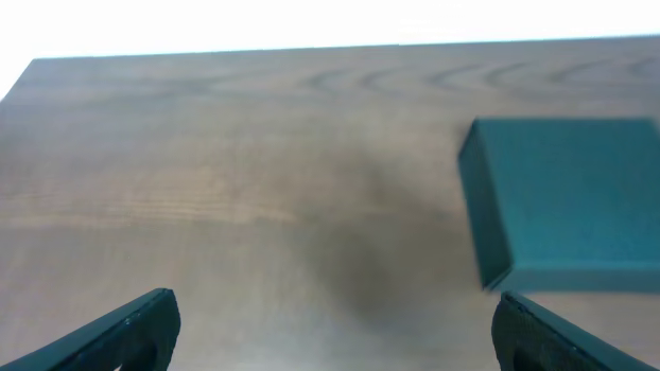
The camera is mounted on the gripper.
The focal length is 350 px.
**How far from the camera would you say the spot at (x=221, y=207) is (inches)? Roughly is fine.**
17 inches

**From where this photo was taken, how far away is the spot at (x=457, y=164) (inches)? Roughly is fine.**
18 inches

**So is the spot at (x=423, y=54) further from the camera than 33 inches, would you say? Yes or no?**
no

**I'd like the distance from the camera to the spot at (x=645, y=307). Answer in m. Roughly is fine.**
0.35 metres

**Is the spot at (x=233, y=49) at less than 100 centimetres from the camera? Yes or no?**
yes

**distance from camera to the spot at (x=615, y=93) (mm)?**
522 millimetres

